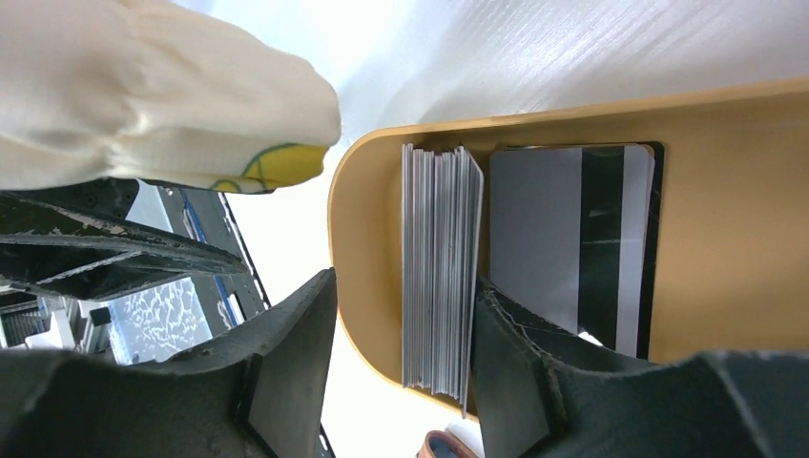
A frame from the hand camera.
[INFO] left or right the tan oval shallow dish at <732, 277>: Right.
